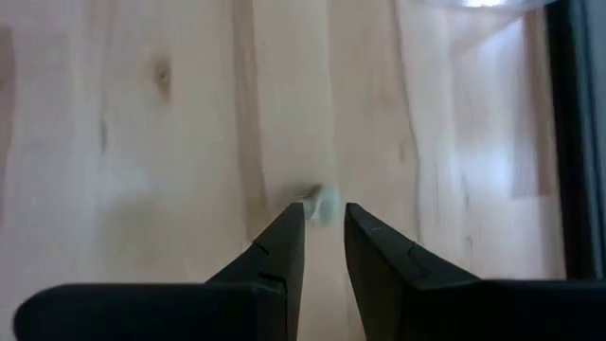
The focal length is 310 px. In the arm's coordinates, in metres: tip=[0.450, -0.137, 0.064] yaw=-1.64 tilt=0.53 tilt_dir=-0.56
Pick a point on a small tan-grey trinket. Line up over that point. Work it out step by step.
Small tan-grey trinket: at (323, 205)
Where the gripper would land: (289, 213)
Gap right in the image ≈ 0.014 m
Gap up in the image ≈ 0.005 m
Image right, in the arm's axes = (cos(yaw), sin(yaw)) = (cos(-1.64), sin(-1.64)) = (-0.069, -0.998)
Image up, in the arm's axes = (-sin(yaw), cos(yaw)) = (0.998, -0.069)
Move = gap right × image right + gap up × image up = 0.014 × (-0.069, -0.998) + 0.005 × (0.998, -0.069) = (0.004, -0.014) m
Target = tip + move = (0.450, -0.137) + (0.004, -0.014) = (0.454, -0.151) m
Length of the move = √(0.004² + (-0.014)²) = 0.015 m
Lined up before moving (within 0.02 m)? 0.015 < 0.02, so yes
